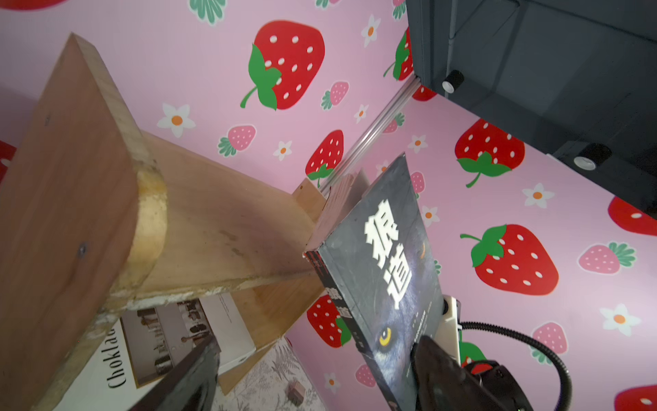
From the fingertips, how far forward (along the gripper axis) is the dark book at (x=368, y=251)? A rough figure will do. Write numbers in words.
Four inches.

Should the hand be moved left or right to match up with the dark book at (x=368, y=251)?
Right.

